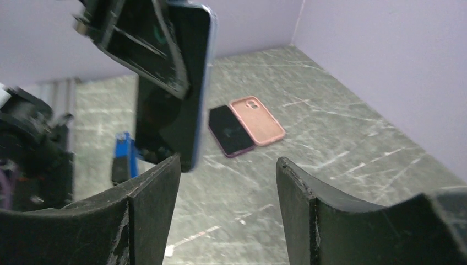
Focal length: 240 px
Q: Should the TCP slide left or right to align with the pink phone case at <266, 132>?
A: Right
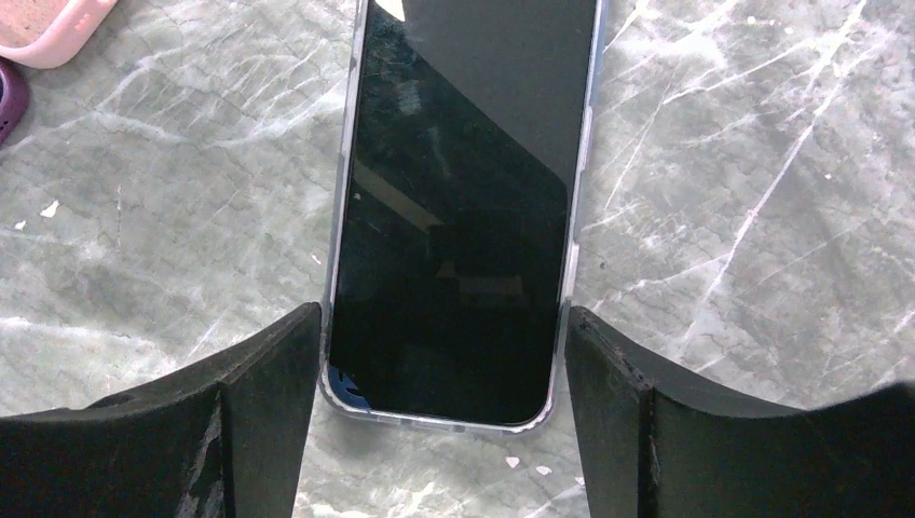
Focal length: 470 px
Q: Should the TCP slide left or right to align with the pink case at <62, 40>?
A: Left
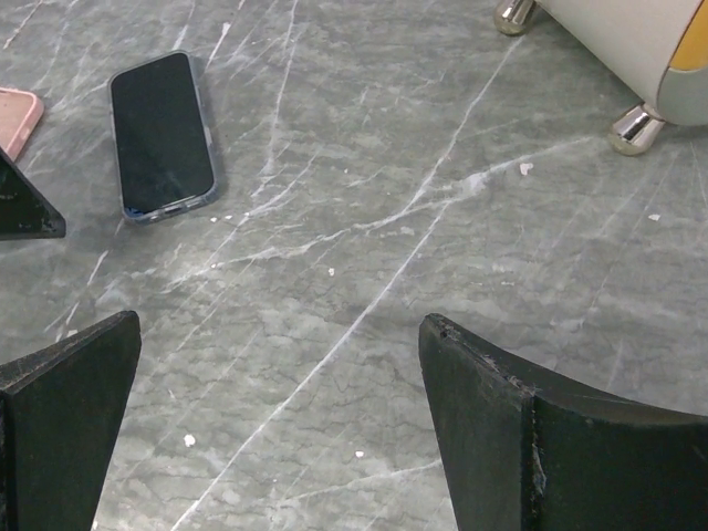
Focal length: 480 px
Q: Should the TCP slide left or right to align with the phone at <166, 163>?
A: Left
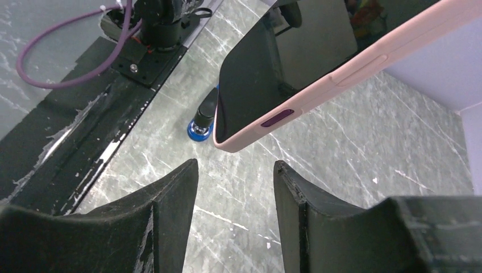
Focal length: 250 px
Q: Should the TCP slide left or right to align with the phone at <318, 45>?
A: Right
